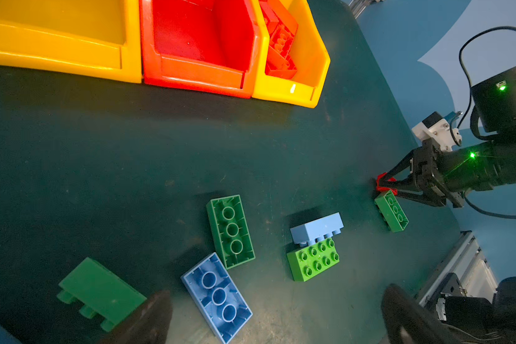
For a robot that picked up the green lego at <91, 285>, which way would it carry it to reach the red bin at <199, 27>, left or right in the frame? right
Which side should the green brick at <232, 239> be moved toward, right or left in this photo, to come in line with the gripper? right
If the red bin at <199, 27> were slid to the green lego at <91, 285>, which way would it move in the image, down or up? down
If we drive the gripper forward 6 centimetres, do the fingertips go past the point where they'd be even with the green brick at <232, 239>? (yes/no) no
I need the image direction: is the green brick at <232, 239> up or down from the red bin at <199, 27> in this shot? down
